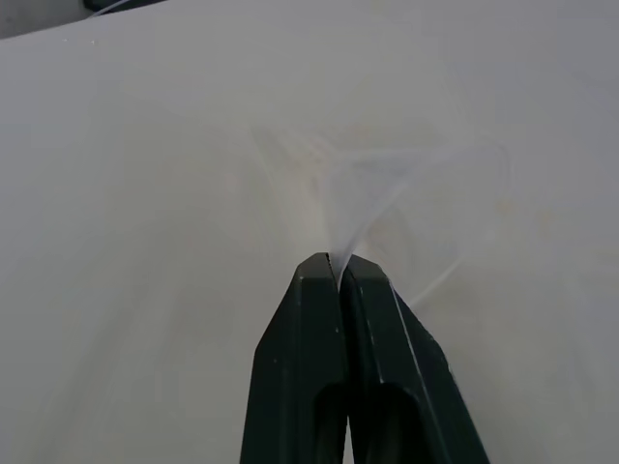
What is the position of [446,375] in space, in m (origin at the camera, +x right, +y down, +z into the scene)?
(0.022, 0.023, 0.059)

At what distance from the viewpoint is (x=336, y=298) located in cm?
6.9

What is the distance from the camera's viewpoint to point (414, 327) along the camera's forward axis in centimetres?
6.6

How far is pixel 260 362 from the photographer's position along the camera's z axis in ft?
0.203

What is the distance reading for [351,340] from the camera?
66 mm

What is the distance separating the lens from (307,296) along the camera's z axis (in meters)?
0.069

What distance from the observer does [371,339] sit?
6.1cm

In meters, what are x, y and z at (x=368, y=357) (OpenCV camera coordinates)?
(0.009, 0.020, 0.059)

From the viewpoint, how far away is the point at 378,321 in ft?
0.212

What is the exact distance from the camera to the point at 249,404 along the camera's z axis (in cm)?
5.8
